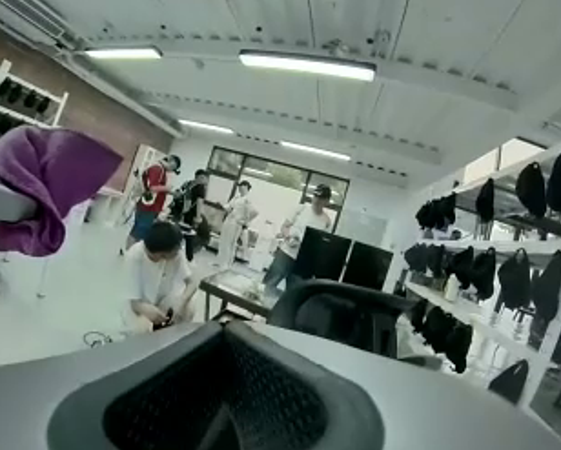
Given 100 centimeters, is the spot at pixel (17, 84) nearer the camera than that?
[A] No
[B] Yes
A
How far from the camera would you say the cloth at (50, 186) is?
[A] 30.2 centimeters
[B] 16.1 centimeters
B
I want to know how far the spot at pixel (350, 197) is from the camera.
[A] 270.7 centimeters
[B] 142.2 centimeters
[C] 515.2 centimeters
C
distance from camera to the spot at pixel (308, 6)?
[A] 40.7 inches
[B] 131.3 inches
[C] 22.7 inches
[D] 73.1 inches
D
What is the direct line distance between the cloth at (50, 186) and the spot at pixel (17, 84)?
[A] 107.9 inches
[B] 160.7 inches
B
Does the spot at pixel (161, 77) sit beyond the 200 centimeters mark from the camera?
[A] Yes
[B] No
A
